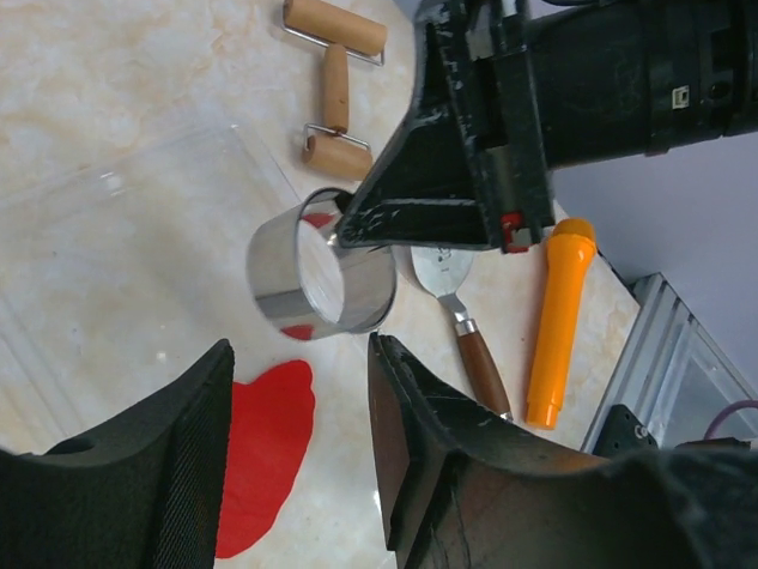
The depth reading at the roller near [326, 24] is 20 in.
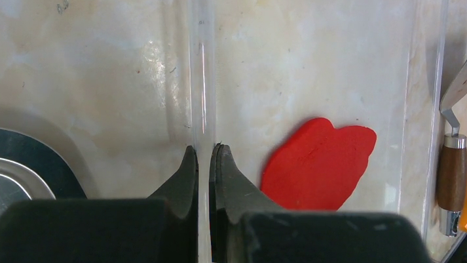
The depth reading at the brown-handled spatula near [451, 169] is 12 in.
